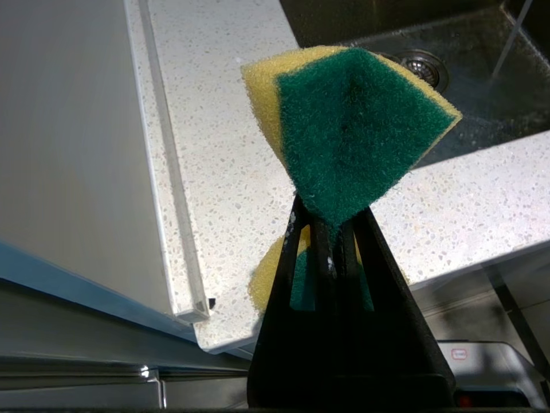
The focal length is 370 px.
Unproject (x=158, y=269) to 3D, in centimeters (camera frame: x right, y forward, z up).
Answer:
(-8.0, 26.0, -4.4)

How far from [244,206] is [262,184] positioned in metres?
0.027

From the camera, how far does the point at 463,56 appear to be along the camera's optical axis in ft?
2.227

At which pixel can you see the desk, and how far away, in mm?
(501, 195), 323 mm

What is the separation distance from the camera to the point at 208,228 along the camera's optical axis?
336 millimetres

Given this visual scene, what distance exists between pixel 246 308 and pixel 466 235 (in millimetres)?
198

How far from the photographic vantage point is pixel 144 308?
216mm

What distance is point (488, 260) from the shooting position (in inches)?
11.92

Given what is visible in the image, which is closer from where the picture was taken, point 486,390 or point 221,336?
point 221,336

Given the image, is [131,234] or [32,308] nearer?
[32,308]

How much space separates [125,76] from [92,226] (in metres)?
0.191

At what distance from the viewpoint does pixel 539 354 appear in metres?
0.926

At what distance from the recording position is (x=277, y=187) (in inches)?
13.69

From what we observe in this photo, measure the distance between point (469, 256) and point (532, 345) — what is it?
88.8 centimetres

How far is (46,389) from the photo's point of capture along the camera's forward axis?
0.621 feet

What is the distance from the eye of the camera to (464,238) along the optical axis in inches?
12.20

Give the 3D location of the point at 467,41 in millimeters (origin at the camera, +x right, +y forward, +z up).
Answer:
(370, 693, 317)

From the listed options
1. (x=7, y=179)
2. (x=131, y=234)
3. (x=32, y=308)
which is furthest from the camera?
(x=131, y=234)
